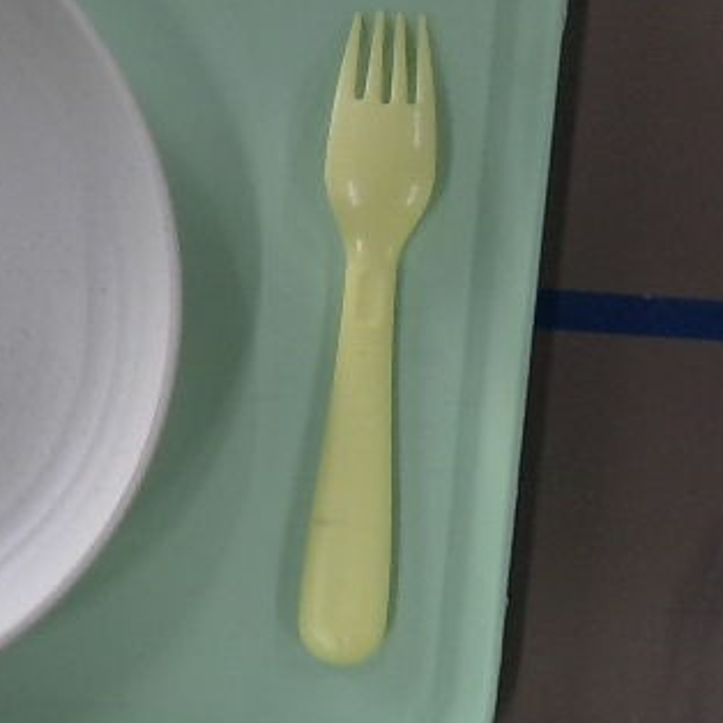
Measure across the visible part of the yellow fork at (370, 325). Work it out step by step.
Real size: about 14.9 cm
Edges: (351, 664), (386, 53)
Size in pixels = sqrt((386 - 351)^2 + (664 - 53)^2) = 612 px
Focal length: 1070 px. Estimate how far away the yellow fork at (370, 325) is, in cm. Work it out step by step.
Distance = focal length * real size / size in pixels = 1070 * 14.9 / 612 = 26.1 cm
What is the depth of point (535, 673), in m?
0.28
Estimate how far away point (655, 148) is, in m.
0.26
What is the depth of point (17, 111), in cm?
25.1
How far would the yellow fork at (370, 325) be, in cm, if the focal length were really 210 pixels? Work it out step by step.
Distance = focal length * real size / size in pixels = 210 * 14.9 / 612 = 5.1 cm
